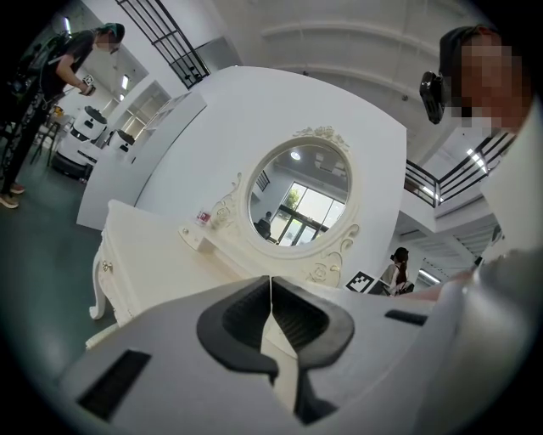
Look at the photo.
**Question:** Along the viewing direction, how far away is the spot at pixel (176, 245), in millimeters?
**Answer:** 424 millimeters

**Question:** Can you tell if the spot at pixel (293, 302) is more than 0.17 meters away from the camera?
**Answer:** No

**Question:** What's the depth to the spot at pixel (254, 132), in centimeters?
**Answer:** 81.2 centimeters

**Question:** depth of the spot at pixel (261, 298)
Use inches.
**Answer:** 3.5 inches

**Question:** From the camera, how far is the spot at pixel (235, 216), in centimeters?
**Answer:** 60.2 centimeters

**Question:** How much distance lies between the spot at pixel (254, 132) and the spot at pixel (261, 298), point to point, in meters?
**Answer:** 0.985 meters

